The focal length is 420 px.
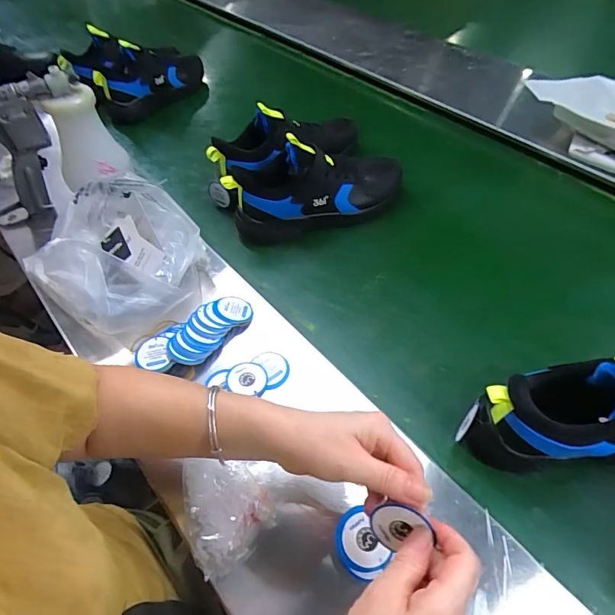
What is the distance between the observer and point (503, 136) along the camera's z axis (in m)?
0.802

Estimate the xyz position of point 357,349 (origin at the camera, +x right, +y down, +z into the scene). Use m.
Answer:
(0.067, 0.056, 0.564)

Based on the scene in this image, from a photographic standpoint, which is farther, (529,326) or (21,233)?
(21,233)

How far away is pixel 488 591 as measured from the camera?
378 millimetres

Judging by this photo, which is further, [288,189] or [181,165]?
[181,165]

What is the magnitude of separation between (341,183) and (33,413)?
1.669ft

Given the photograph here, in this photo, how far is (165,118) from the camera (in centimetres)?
93.0

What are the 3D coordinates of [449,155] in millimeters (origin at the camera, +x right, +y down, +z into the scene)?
(280, -301, 837)

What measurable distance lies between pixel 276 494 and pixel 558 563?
28.6 centimetres

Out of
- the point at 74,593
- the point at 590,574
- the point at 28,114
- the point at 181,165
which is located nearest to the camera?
the point at 74,593

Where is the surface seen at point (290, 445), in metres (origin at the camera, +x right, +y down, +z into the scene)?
(-0.013, 0.102, 0.313)

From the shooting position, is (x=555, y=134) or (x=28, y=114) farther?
(x=555, y=134)

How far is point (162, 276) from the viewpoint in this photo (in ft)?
1.743

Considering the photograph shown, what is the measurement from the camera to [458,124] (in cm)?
83.9

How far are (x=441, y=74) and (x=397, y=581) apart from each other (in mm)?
1040

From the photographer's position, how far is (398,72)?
0.964 meters

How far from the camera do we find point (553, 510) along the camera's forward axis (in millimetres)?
442

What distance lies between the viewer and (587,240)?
0.692 meters

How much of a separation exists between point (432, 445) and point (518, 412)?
0.115 m

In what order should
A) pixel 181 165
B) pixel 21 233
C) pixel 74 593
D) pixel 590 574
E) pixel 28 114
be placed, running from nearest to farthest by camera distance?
1. pixel 74 593
2. pixel 590 574
3. pixel 28 114
4. pixel 21 233
5. pixel 181 165

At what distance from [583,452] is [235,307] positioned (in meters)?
0.412

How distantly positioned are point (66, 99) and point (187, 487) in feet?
1.762

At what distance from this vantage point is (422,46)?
0.965 meters
